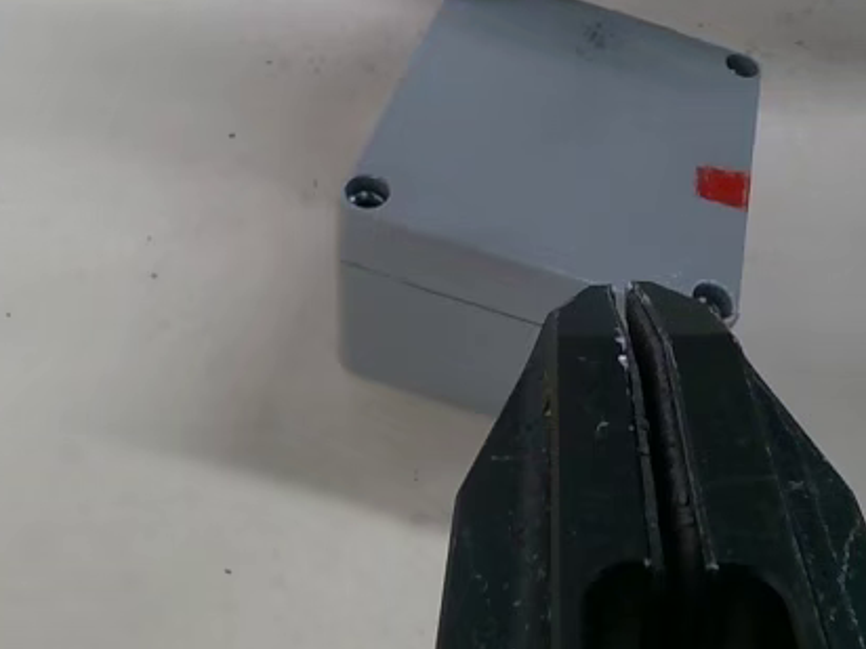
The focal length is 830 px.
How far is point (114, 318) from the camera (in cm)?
17.6
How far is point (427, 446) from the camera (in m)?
0.174
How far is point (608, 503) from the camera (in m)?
0.062
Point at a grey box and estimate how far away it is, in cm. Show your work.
Position in the image: (558, 150)
Opposite edges: (364, 155), (740, 269)
Span in pixels = √((740 - 364)² + (269 - 155)²) = 393 px
Real span ≈ 6.8 cm
Distance = focal length × real span / span in pixels = 830 × 6.8 / 393 = 14.4 cm
